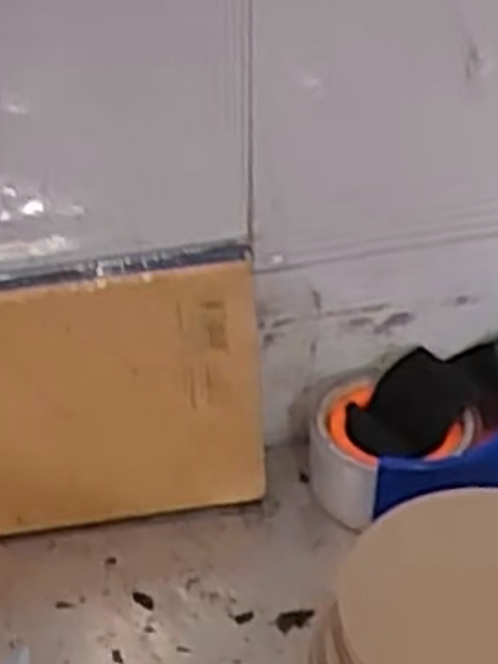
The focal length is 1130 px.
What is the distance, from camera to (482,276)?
0.680 meters

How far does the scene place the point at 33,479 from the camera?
0.629m

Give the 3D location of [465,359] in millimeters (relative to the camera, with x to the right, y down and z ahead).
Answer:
(129, 18, 701)

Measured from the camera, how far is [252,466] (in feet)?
2.128

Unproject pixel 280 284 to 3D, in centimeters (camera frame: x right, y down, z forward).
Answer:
(1.7, -2.5, 64.5)

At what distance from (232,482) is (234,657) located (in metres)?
0.113

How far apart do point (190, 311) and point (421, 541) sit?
18.9 centimetres

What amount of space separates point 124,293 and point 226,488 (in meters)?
0.129

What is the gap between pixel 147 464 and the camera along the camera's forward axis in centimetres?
64.1

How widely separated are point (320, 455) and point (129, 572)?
0.126 meters

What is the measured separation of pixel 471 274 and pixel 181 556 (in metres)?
0.232

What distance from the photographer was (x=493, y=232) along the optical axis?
667 mm

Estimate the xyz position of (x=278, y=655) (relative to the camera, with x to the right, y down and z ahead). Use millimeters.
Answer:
(16, 166, 571)

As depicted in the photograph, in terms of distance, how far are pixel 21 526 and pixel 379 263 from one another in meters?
0.250

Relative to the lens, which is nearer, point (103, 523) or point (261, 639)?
point (261, 639)

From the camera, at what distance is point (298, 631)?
58.4 cm

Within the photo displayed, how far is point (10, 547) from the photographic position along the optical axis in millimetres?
628

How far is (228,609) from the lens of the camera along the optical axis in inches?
23.39

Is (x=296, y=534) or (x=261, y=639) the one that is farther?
(x=296, y=534)

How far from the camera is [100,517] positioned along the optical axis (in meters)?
0.640
